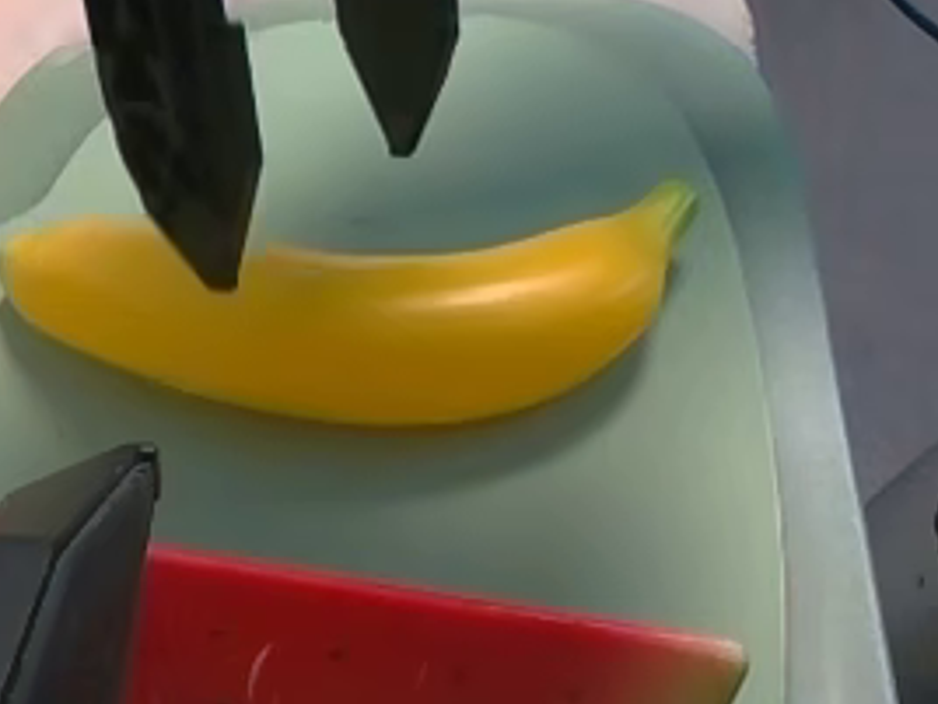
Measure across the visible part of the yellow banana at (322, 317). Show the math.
Real size ~ 12.9 cm
Edges: (47, 334), (658, 297)
Size in pixels = sqrt((658 - 47)**2 + (334 - 297)**2) = 612 px
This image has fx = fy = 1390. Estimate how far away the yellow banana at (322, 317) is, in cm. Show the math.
Depth = focal length * real size / size in pixels = 1390 * 12.9 / 612 = 29.3 cm
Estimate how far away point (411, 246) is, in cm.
32.2
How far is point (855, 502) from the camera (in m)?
0.261
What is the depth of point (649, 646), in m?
0.168
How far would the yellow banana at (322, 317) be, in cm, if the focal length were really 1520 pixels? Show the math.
Depth = focal length * real size / size in pixels = 1520 * 12.9 / 612 = 32.0 cm
